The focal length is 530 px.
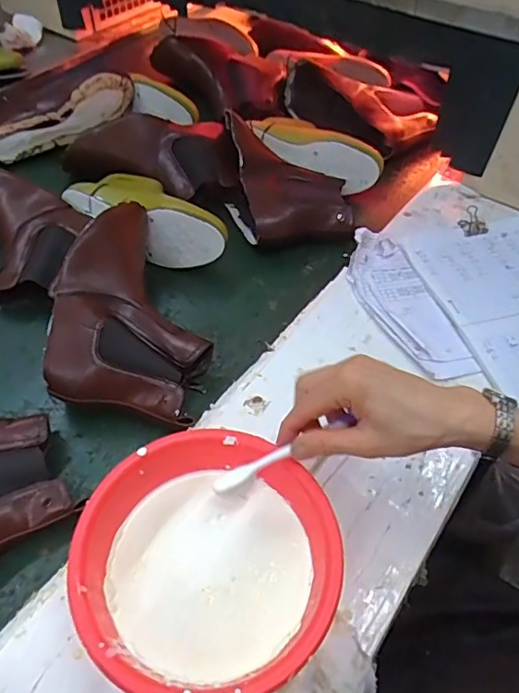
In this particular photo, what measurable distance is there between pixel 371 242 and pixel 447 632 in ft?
1.457

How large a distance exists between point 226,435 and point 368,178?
510mm

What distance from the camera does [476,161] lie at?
3.534 ft

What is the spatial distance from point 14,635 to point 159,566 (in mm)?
122

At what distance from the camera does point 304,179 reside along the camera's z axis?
0.757 meters

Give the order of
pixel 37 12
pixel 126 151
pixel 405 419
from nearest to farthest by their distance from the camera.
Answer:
pixel 405 419
pixel 126 151
pixel 37 12

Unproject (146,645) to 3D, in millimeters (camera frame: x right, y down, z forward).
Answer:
(-82, 216, 380)

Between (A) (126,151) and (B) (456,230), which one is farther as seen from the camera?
(A) (126,151)

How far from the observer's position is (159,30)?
3.763ft

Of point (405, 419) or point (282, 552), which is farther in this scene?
point (282, 552)

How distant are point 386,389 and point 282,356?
0.690 ft

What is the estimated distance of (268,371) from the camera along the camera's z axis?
56.7 cm

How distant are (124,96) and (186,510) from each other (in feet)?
2.399

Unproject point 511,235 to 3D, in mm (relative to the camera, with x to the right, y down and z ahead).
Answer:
(345, -153, 722)

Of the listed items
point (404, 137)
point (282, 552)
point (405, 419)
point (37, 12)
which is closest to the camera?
point (405, 419)

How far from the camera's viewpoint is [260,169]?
0.745 metres

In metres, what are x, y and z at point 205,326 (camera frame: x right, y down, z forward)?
(-0.068, -0.025, 0.658)

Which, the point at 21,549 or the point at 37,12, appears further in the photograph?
the point at 37,12

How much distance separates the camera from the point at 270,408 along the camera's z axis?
54.2 centimetres

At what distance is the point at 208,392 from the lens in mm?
601

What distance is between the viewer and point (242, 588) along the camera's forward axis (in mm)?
405

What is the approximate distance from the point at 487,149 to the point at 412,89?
184mm

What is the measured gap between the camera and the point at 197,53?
970 millimetres
